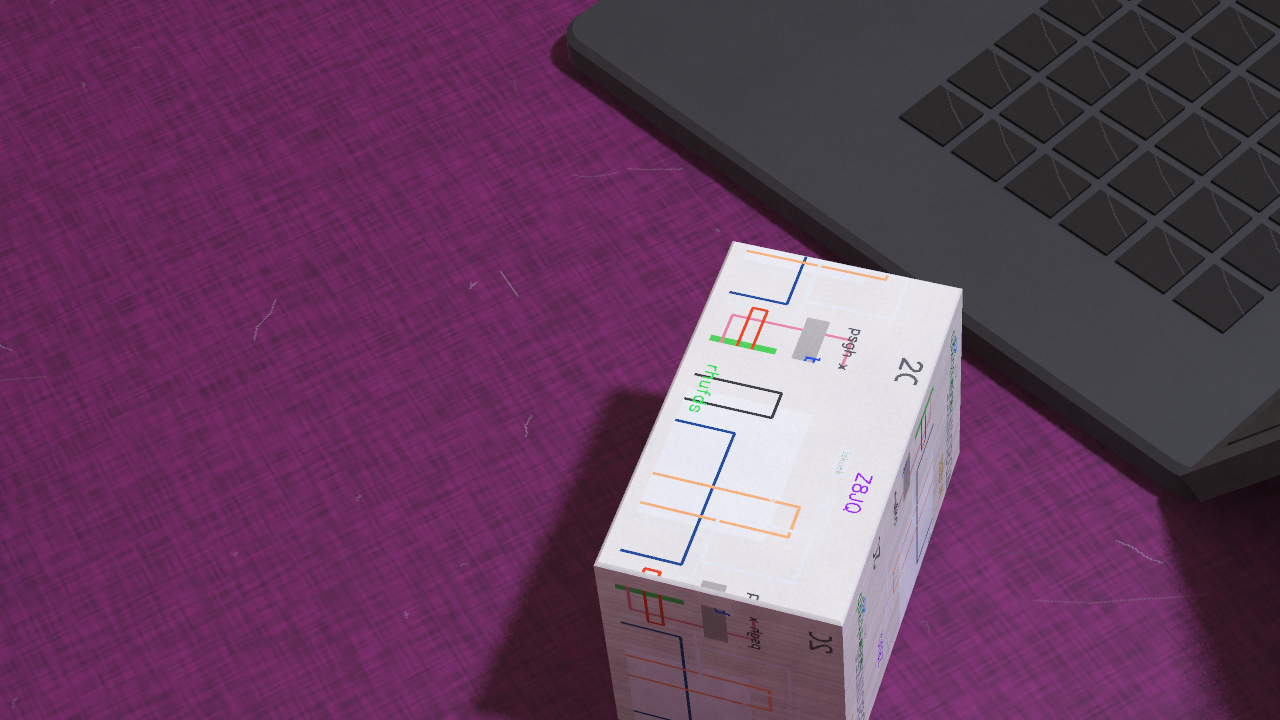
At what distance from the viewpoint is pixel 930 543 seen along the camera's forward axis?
2.174 feet

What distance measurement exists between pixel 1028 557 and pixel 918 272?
0.282 ft

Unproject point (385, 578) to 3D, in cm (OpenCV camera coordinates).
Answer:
(-6.3, 5.4, 66.9)

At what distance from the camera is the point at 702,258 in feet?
2.384

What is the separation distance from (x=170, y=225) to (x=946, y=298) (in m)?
0.236

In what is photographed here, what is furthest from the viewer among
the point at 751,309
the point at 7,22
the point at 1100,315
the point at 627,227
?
the point at 7,22

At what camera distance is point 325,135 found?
0.767m

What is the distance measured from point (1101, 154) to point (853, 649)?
19.0cm

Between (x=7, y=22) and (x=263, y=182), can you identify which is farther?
(x=7, y=22)

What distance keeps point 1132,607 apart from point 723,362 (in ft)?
0.384

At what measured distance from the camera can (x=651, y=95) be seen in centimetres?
75.1

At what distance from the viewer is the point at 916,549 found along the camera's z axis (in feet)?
2.120

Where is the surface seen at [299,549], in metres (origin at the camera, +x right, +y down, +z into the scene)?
(-0.085, 0.047, 0.676)

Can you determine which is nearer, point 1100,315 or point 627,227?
point 1100,315

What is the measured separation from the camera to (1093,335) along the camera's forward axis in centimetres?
68.4

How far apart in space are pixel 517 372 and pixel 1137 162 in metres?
0.173

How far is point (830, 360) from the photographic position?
0.618m

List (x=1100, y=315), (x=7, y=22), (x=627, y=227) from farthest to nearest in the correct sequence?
(x=7, y=22)
(x=627, y=227)
(x=1100, y=315)

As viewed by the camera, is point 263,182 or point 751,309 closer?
point 751,309

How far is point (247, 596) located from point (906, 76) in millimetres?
231

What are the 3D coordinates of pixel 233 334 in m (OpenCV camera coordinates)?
(-0.108, -0.007, 0.723)

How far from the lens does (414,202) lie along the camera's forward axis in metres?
0.748

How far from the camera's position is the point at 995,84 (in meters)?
0.741
